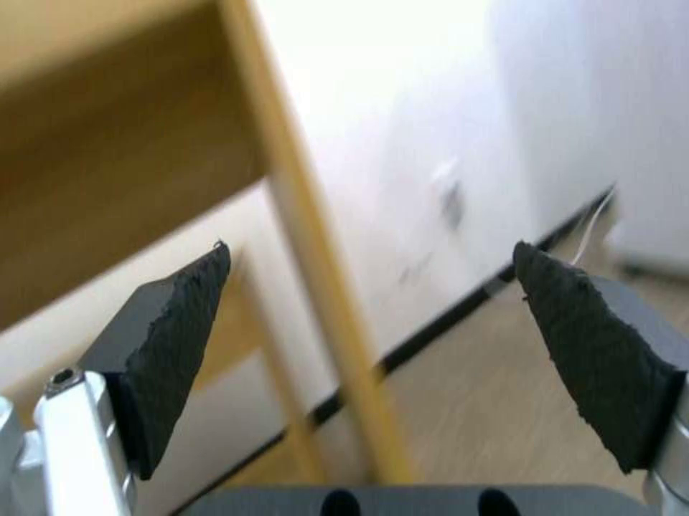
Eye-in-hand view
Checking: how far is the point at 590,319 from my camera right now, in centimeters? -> 8.9 cm
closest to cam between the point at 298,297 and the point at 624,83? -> the point at 624,83
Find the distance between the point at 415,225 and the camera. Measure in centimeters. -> 104.7 cm
